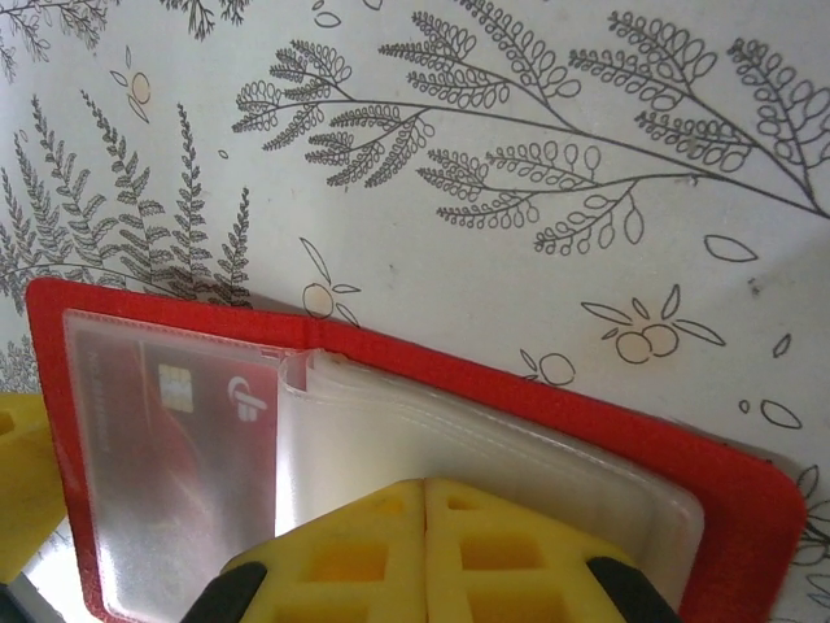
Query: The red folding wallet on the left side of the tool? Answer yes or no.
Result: No
